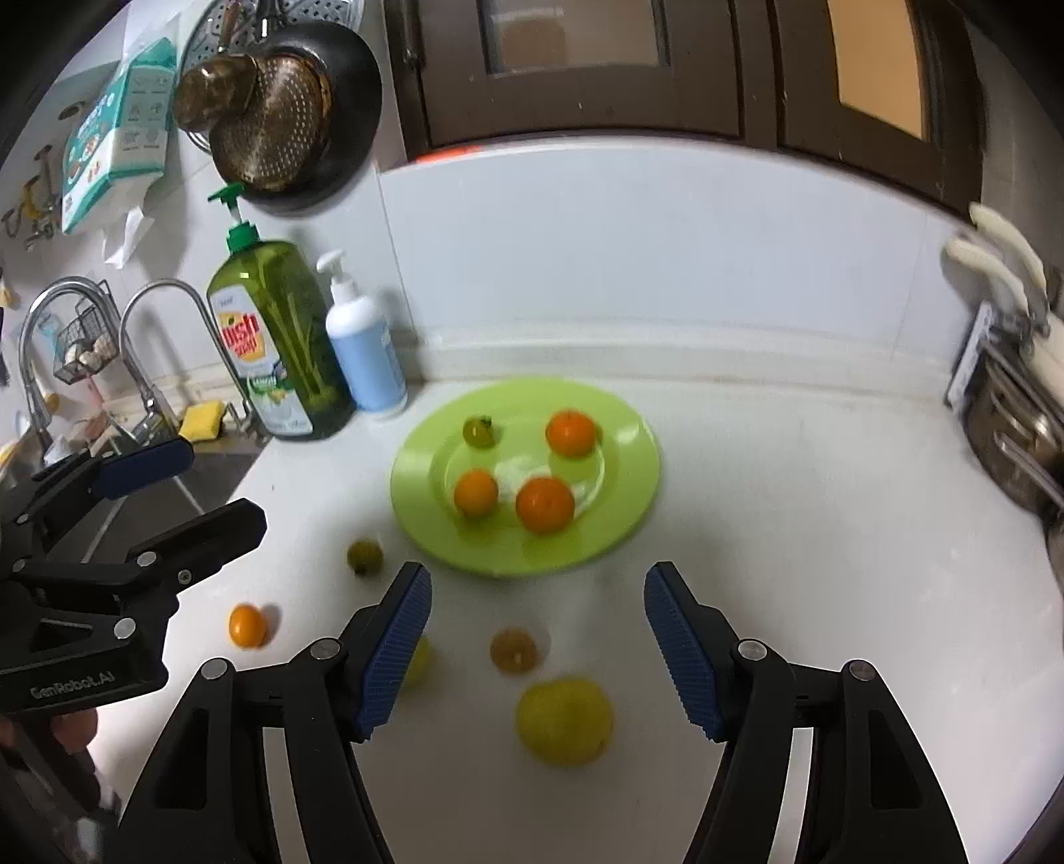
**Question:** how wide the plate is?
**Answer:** 21.6cm

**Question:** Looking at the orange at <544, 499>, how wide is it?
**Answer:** 4.0cm

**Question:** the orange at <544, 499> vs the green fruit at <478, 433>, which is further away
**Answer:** The green fruit

